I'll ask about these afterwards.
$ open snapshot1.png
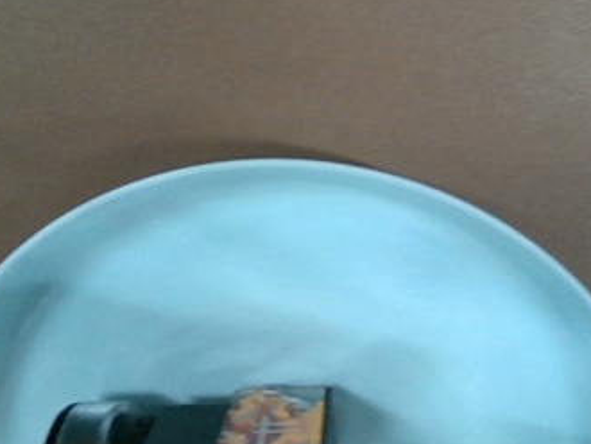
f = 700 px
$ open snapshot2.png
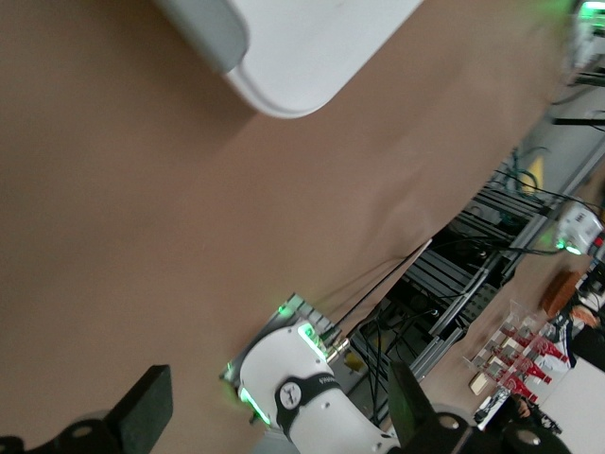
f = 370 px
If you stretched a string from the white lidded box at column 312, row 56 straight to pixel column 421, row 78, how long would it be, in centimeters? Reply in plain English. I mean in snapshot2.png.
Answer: Straight-line distance, the white lidded box at column 312, row 56 to pixel column 421, row 78: 38.2 centimeters.
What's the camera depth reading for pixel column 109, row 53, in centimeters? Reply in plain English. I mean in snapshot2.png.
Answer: Pixel column 109, row 53 sits 34.2 centimeters from the camera.
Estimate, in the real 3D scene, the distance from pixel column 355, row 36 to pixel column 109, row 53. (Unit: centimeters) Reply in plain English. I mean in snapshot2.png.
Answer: Pixel column 355, row 36 and pixel column 109, row 53 sit about 22.9 centimeters from each other.
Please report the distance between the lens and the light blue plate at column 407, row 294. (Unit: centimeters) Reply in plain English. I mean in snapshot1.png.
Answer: The depth of the light blue plate at column 407, row 294 is 16.9 centimeters.
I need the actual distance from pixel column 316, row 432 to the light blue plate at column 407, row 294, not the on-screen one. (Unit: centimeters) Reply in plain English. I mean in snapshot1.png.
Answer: As the crow flies, pixel column 316, row 432 to the light blue plate at column 407, row 294 is 3.9 centimeters.
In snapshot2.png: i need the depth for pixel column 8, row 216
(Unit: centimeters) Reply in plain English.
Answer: The depth of pixel column 8, row 216 is 35.3 centimeters.
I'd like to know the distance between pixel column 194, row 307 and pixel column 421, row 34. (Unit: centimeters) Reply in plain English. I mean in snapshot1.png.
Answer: Pixel column 194, row 307 and pixel column 421, row 34 sit about 8.4 centimeters from each other.
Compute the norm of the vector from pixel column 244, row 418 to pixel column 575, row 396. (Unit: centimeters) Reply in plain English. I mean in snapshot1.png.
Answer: From pixel column 244, row 418 to pixel column 575, row 396 it is 8.1 centimeters.
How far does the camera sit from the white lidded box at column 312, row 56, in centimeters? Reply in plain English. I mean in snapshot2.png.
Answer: The white lidded box at column 312, row 56 appears at a camera distance of 29.4 centimeters.
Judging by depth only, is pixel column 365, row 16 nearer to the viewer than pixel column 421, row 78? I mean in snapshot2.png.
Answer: Yes.
